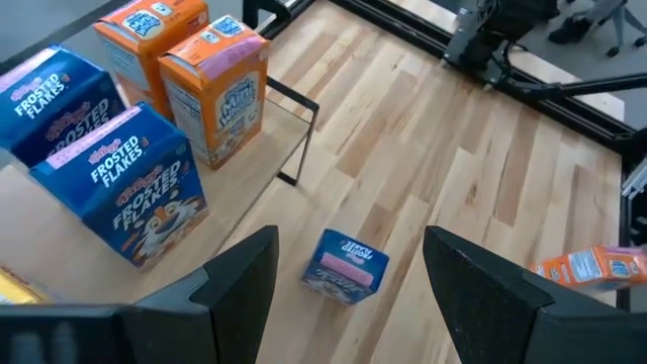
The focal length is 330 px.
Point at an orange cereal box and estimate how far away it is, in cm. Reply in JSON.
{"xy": [603, 268], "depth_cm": 38.9}
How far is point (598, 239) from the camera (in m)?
0.563
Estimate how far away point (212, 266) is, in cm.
7.5
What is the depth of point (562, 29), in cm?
239.9
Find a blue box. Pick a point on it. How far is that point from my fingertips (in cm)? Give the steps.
Where the fingertips would meet: at (355, 242), depth ≈ 11.0 cm
Blue box: at (347, 267), depth ≈ 32.5 cm
Forward = object depth - fingertip depth = 32.5 - 11.0 = 21.5 cm
Right of the fingertips ≈ 1.1 cm
Down from the fingertips ≈ 6.3 cm
Straight-line distance = √(forward² + right² + down²) = √(21.5² + 1.1² + 6.3²) = 22.4 cm
